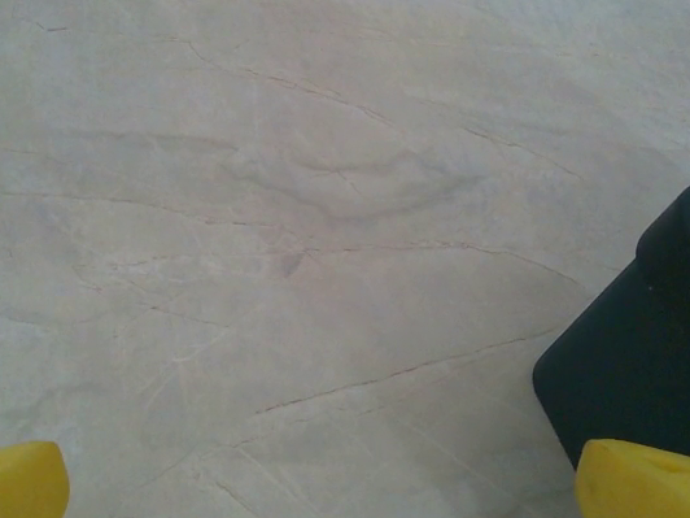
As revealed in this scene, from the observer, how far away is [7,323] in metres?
0.150

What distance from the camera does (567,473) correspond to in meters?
0.141

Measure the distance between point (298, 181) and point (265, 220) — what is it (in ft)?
0.076

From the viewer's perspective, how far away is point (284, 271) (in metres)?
0.171

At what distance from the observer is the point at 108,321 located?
0.154 meters

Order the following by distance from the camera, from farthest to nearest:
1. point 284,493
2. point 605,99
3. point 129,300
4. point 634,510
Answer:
1. point 605,99
2. point 129,300
3. point 284,493
4. point 634,510

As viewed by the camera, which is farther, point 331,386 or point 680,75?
point 680,75

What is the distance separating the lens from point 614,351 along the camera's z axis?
12.0 centimetres

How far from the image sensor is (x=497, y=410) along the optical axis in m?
0.150

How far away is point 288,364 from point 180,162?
0.310ft

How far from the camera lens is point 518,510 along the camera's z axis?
13.4 centimetres

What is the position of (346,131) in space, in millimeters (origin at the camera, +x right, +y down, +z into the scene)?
(1, -53, 216)

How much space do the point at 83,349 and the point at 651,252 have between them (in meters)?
0.149

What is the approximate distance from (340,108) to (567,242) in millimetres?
108

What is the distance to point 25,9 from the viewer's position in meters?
0.248

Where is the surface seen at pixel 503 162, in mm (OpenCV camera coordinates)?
(65, -39, 214)

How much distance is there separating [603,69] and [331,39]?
5.34 inches

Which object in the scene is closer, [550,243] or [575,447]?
[575,447]

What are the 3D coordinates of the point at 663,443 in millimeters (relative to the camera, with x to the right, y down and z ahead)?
(68, 39, 110)

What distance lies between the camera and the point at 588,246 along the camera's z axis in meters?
0.191

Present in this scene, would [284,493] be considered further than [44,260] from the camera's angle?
No

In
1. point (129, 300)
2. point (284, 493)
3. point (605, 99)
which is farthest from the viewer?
point (605, 99)

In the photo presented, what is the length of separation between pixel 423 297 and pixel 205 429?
0.263ft
